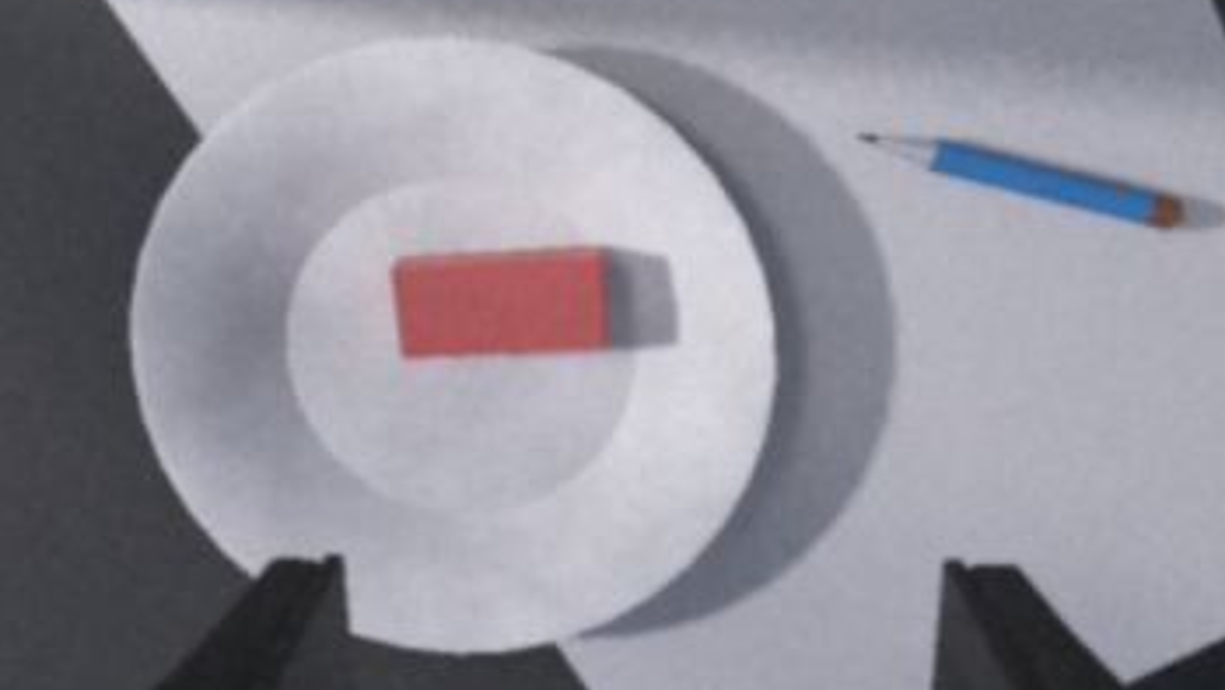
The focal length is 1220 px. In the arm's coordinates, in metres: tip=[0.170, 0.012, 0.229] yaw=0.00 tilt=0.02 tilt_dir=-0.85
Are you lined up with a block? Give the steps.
Block: at (498, 302)
Spot straight below the gripper: (631, 200)
Offset right in the image ≈ -0.040 m
Offset up in the image ≈ -0.029 m
Image right, in the arm's axes = (cos(yaw), sin(yaw)) = (cos(0.00), sin(0.00)) = (1.000, 0.000)
Image up, in the arm's axes = (-sin(yaw), cos(yaw)) = (0.000, 1.000)
Move = offset right × image right + offset up × image up = -0.040 × (1.000, 0.000) + (-0.029) × (0.000, 1.000) = (-0.040, -0.029) m
New position = tip + move = (0.170, 0.012) + (-0.040, -0.029) = (0.130, -0.017) m
Distance to move = √((-0.040)² + (-0.029)²) = 0.049 m
Lined up (within 0.02 m)? 0.049 ≥ 0.02, so no
